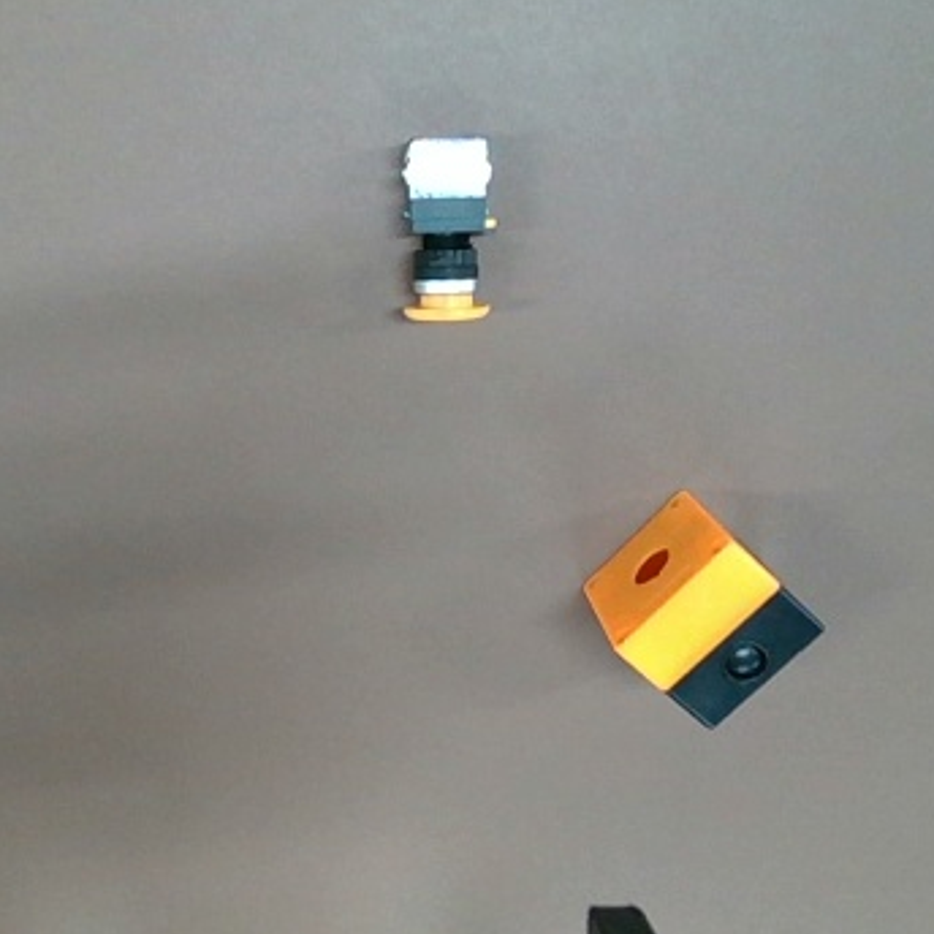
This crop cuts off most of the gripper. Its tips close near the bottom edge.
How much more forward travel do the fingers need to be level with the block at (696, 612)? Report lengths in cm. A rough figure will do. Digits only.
30
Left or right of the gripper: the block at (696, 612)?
right
